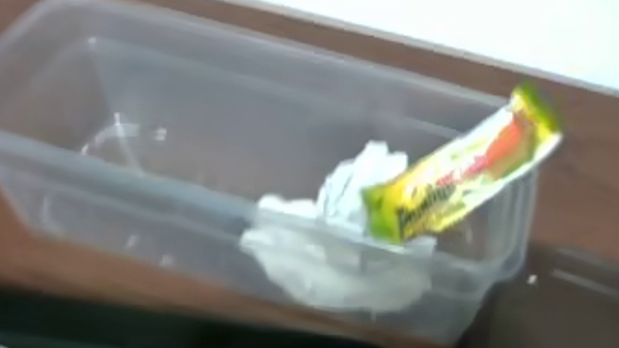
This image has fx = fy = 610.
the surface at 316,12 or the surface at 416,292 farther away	The surface at 316,12.
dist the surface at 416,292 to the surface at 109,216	17.9 centimeters.
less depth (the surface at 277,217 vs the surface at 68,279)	The surface at 277,217.
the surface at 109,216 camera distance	36.6 centimeters.
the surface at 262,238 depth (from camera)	33.2 centimeters.
